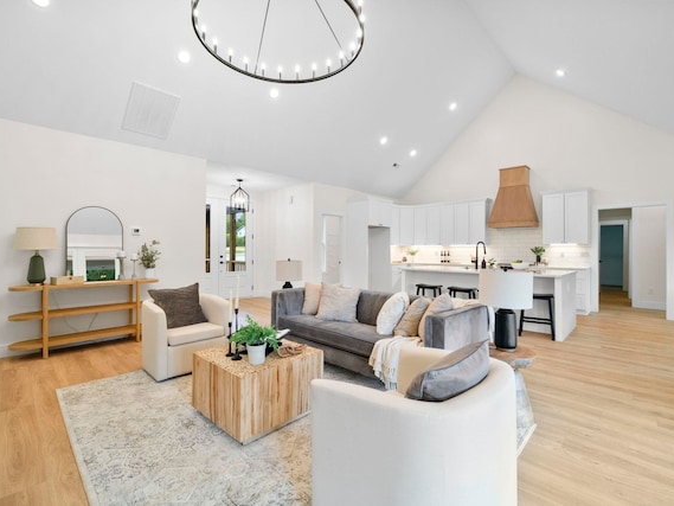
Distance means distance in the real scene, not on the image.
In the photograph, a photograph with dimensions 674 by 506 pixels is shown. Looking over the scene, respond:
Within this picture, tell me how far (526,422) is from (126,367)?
3814 mm

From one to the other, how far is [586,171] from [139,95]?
8047 mm

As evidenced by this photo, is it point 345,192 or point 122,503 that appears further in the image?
point 345,192

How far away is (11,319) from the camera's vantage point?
3693 mm

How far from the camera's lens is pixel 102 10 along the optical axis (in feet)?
10.9

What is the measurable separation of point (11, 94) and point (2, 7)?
95 cm

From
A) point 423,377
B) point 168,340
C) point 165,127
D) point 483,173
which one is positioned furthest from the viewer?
point 483,173

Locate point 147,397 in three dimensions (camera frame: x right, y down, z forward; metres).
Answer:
(-1.62, 1.24, 2.84)

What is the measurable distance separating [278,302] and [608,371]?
144 inches

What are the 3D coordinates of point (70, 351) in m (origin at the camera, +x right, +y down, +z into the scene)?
(-3.34, 1.23, 4.16)

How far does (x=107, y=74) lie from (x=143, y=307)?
2749 millimetres

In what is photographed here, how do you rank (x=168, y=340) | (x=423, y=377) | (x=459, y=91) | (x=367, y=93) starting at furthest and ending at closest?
(x=459, y=91)
(x=367, y=93)
(x=168, y=340)
(x=423, y=377)

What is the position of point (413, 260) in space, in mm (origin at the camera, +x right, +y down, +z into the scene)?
(2096, 194, 9065)

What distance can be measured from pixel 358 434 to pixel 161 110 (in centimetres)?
478

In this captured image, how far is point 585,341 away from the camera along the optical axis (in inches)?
180

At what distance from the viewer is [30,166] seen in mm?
4036

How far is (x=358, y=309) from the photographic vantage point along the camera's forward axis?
387cm

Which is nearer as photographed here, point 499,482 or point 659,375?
point 499,482

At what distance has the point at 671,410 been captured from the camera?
263 cm

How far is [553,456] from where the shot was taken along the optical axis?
6.71 ft

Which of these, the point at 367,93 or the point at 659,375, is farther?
the point at 367,93

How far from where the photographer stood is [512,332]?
8.26 feet

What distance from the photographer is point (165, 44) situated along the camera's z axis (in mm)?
3783
